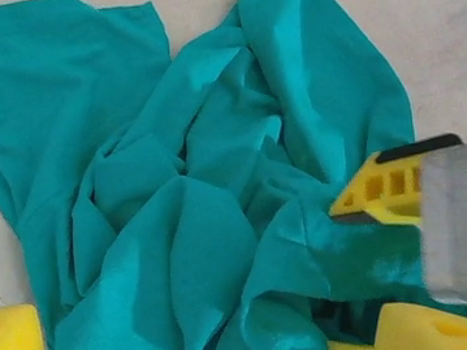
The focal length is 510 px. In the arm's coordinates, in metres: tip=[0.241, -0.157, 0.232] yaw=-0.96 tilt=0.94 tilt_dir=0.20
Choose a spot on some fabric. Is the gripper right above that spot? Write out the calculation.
Fabric: pixel (164, 188)
Spot straight below the gripper: (16, 338)
Error right in the image ≈ 0.054 m
Error up in the image ≈ 0.072 m
Image right, in the arm's axes = (cos(yaw), sin(yaw)) = (cos(-0.96), sin(-0.96)) = (0.574, -0.819)
Image up, in the arm's axes = (-sin(yaw), cos(yaw)) = (0.819, 0.574)
Move = error right × image right + error up × image up = 0.054 × (0.574, -0.819) + 0.072 × (0.819, 0.574) = (0.090, -0.003) m
Goal = tip + move = (0.241, -0.157) + (0.090, -0.003) = (0.331, -0.160) m
Distance to move = √(0.090² + (-0.003)²) = 0.090 m
Lined up (within 0.02 m)? 0.090 ≥ 0.02, so no
